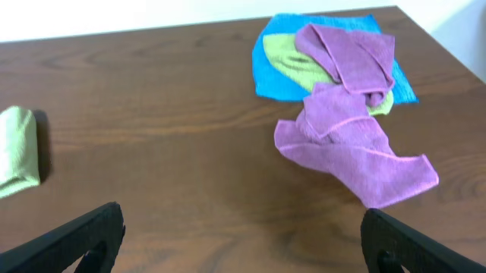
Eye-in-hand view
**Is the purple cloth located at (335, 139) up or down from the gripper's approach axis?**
down

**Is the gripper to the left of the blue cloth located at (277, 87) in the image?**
yes

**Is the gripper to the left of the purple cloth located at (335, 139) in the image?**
yes

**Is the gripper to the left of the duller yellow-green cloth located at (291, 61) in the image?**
yes

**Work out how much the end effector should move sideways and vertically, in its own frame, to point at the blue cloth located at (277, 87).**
2.6 inches to the right, 1.6 inches down

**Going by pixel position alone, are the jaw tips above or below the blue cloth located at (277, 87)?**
below

